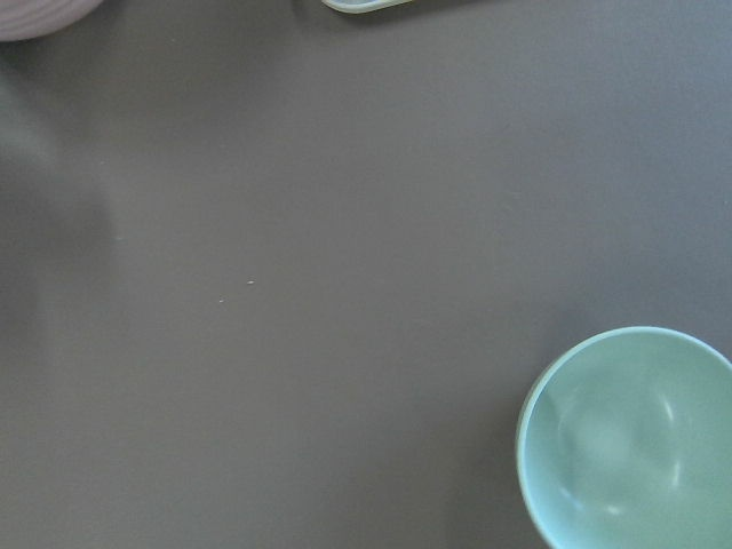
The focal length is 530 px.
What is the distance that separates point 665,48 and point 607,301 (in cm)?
17.7

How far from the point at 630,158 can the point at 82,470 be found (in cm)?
40.2

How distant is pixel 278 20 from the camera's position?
1.171ft

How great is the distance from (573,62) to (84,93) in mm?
326

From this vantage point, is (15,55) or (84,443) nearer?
(84,443)

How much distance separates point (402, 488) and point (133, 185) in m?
0.258

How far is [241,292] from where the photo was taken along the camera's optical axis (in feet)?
1.114

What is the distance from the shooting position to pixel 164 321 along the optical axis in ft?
1.107

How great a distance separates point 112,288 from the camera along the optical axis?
1.112ft

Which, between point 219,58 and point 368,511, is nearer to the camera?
point 368,511

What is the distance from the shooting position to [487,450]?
332 millimetres

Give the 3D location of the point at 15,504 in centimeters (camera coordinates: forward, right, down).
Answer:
(32.6, -21.6, 14.0)

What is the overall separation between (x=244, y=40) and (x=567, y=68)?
21.7 cm

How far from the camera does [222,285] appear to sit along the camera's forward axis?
0.340 metres

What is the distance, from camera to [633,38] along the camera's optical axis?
358 mm

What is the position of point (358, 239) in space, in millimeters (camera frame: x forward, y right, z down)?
(344, -5, -25)

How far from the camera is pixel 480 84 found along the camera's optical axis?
354 millimetres

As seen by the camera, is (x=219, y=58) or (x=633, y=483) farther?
(x=219, y=58)

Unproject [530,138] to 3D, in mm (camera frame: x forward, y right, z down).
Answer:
(351, 108, -91)

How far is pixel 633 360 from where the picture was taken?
32.4cm
